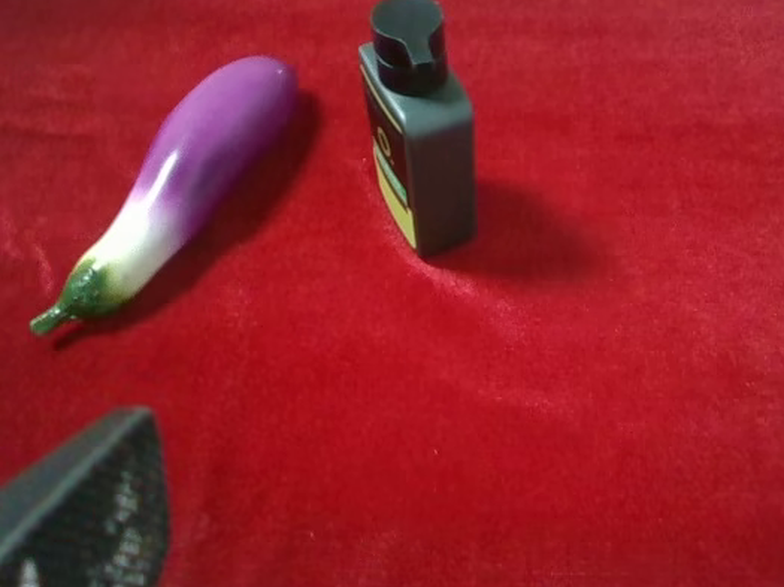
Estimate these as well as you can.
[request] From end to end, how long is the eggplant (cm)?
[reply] It comes to about 17.8 centimetres.
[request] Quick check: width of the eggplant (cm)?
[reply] I'd put it at 3.9 centimetres.
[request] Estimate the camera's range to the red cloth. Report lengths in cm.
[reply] Roughly 41.5 centimetres.
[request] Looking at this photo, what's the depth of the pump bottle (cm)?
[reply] Maybe 38.6 centimetres.
